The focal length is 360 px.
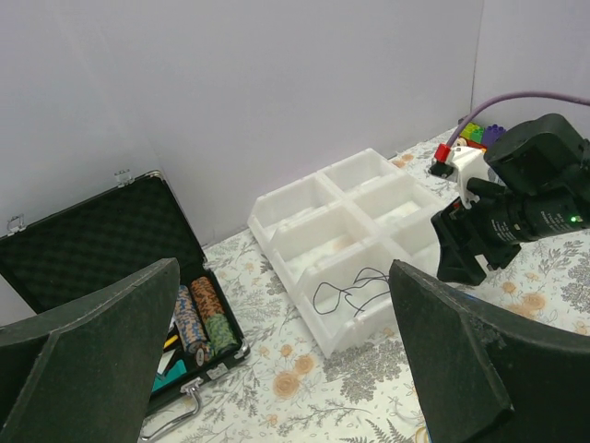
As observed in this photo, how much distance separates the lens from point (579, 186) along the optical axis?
32.5 centimetres

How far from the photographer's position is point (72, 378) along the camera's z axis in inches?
3.01

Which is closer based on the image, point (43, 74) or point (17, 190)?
point (43, 74)

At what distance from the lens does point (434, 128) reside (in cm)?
94.9

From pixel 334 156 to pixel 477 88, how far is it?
16.94 inches

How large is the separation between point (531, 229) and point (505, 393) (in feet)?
1.244

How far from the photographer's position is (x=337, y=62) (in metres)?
0.723

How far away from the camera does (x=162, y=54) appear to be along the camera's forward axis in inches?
22.82

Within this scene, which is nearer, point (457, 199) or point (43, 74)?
point (457, 199)

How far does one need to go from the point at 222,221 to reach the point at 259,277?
168 mm

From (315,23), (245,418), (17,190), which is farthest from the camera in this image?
(315,23)

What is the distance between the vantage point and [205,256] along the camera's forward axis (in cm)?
71.7

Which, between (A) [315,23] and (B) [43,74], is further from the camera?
(A) [315,23]

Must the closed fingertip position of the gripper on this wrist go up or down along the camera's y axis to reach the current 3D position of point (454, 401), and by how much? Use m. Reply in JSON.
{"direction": "down", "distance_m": 0.028}

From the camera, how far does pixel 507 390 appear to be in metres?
0.071

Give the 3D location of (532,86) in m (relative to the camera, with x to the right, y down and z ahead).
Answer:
(0.543, -0.307, 0.792)

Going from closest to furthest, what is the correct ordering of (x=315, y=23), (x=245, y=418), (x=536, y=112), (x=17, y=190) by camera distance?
1. (x=245, y=418)
2. (x=17, y=190)
3. (x=315, y=23)
4. (x=536, y=112)

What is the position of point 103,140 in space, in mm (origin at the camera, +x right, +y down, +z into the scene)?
(-311, -142, 607)

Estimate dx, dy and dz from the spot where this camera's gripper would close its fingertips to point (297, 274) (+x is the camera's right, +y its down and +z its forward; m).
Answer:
(0.020, 0.076, 0.541)

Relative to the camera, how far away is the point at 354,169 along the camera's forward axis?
82.2 cm

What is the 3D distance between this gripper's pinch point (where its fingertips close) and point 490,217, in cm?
35.3

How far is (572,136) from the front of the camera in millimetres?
327

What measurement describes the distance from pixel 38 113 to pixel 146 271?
0.569 meters

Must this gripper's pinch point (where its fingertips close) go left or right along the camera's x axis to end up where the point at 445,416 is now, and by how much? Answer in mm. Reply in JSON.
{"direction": "right", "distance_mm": 45}

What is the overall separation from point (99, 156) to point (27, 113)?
0.379 ft

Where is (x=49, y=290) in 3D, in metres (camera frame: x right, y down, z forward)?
(-0.418, 0.114, 0.627)

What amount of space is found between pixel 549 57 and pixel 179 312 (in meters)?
0.888
